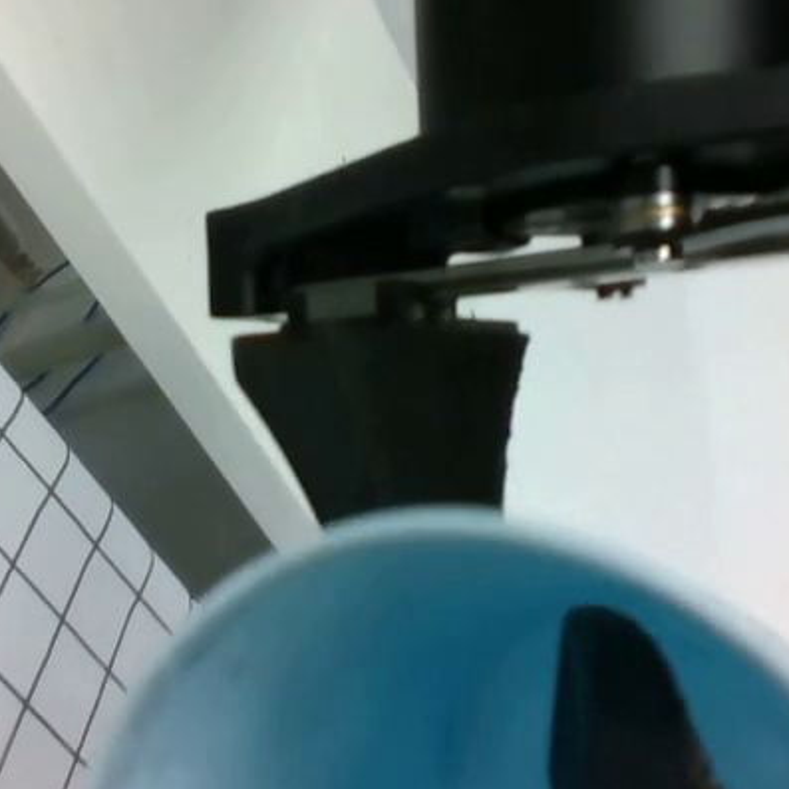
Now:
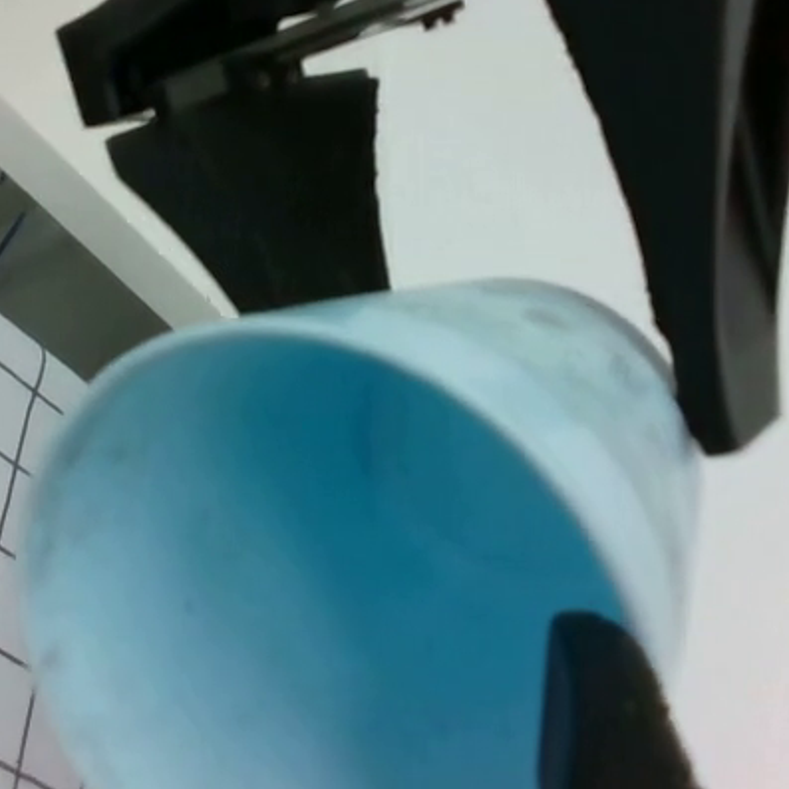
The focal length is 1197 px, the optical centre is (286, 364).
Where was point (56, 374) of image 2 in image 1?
[120, 530]
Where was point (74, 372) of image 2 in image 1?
[138, 531]
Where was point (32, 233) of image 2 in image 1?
[108, 376]
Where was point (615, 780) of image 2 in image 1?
on the gripper
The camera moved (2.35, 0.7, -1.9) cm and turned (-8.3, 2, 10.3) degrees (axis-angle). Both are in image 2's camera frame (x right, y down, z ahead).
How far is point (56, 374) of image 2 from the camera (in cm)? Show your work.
Same point in image 1: (120, 530)
Lens distortion: small
With the camera's turn undone = (120, 530) rotated by (8.3, -2, -10.3) degrees = (96, 387)
Parallax in x = 96 - 56 = 40 px
Pixels from centre = 96 - 286 = -190 px
Depth = (focal length * move right - pixels from centre * move ahead) / parallax = (1197 * 2.35 - (-190) * (-1.9)) / 40 = (2812.95 - 361) / 40 = 2451.95 / 40 = 61.3 cm
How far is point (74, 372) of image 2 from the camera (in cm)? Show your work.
Same point in image 1: (138, 531)
Lens distortion: small
With the camera's turn undone = (138, 531) rotated by (8.3, -2, -10.3) degrees = (114, 385)
Parallax in x = 114 - 74 = 40 px
Pixels from centre = 114 - 286 = -172 px
Depth = (focal length * move right - pixels from centre * move ahead) / parallax = (1197 * 2.35 - (-172) * (-1.9)) / 40 = (2812.95 - 326.8) / 40 = 2486.15 / 40 = 62.2 cm
